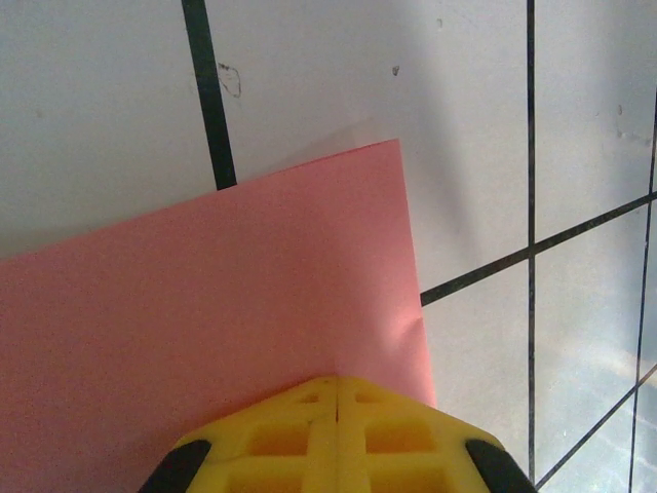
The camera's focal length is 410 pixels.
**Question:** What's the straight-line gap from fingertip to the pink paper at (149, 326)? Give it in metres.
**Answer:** 0.045 metres.

